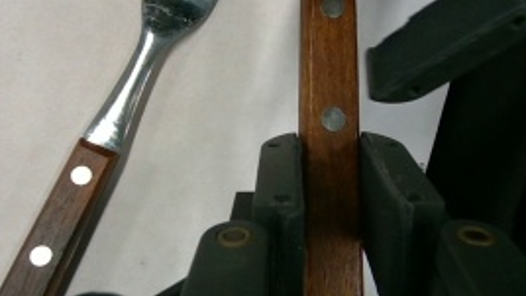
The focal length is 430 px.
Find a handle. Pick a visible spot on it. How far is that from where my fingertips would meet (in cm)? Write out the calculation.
Where the fingertips would meet: at (330, 167), depth ≈ 11.4 cm
Handle: at (44, 265), depth ≈ 12.9 cm
Forward = object depth − fingertip depth = 12.9 − 11.4 = 1.5 cm
Right of the fingertips ≈ -8.6 cm
Down from the fingertips ≈ 3.1 cm
Total distance = √(forward² + right² + down²) = √(1.5² + (-8.6)² + 3.1²) = 9.3 cm
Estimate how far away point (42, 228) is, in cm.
13.0
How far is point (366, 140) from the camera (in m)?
0.089
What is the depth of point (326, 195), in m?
0.087
